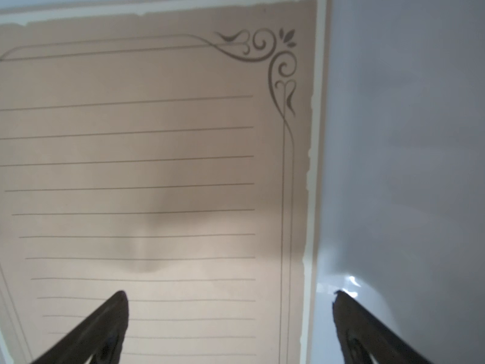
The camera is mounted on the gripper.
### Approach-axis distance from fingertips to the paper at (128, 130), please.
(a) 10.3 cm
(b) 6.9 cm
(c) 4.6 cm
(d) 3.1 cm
(d)

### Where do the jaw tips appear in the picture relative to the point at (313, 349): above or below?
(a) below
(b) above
(b)

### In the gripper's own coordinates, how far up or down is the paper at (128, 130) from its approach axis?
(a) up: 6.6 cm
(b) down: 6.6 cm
(a)

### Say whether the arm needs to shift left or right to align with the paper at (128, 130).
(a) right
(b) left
(b)

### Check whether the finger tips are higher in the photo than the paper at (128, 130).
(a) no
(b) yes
(a)

